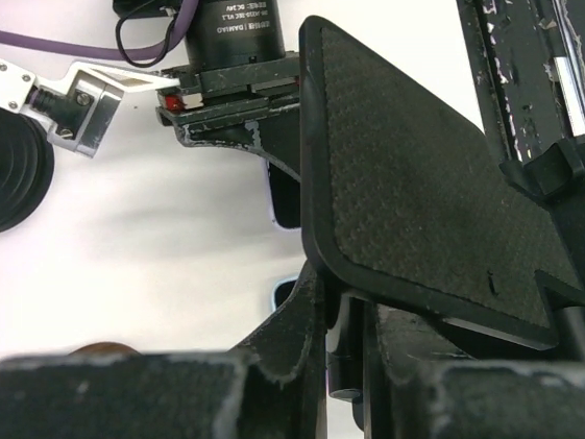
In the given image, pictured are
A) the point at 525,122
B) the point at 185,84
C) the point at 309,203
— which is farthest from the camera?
the point at 525,122

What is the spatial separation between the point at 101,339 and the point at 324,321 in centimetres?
33.0

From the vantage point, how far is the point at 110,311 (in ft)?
1.250

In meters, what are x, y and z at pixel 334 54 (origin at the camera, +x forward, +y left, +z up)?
(0.101, -0.010, 0.037)

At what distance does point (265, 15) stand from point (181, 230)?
19.6cm

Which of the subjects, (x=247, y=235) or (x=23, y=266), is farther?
(x=23, y=266)

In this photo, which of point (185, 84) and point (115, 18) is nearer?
point (185, 84)

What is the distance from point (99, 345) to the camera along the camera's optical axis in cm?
37.6

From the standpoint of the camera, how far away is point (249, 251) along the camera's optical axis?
36.7 centimetres

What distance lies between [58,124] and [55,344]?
0.218m

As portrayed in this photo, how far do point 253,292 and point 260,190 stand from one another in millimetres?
82

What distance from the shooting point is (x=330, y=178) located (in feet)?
0.275

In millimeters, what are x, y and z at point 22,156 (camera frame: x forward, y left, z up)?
(403, 220, 52)

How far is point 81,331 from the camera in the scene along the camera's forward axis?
15.05 inches

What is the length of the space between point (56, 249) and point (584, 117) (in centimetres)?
44.4

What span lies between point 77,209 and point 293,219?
184 millimetres

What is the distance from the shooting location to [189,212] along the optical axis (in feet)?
1.254

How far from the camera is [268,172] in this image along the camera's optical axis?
371mm

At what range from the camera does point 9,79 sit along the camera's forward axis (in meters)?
0.225

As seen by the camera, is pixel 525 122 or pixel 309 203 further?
pixel 525 122

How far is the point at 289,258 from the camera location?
36.0 centimetres

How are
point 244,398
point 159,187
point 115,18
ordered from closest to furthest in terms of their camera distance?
1. point 244,398
2. point 159,187
3. point 115,18

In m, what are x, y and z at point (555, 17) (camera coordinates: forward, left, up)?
(0.351, -0.222, 0.172)
